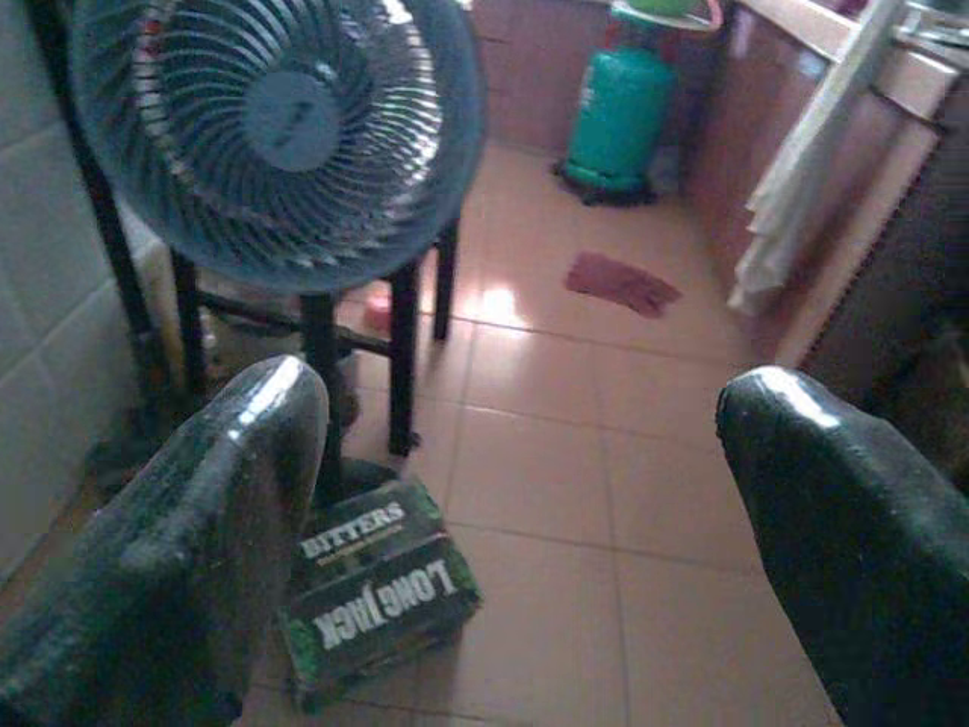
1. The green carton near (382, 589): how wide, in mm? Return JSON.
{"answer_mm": 218}
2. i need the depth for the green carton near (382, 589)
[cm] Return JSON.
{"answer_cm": 72.7}
